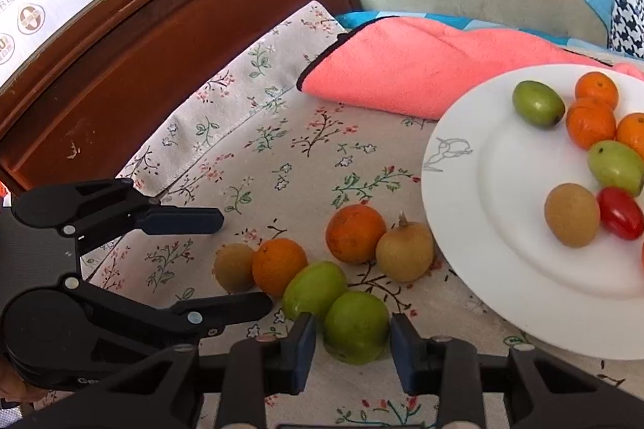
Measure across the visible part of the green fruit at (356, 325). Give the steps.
Real span ≈ 3.2 cm
Edges: (352, 363), (360, 292)
Span in the image = √((360 − 352)² + (363 − 292)²) = 71 px
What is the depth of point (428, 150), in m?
0.212
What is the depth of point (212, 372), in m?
0.084
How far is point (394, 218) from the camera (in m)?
0.213
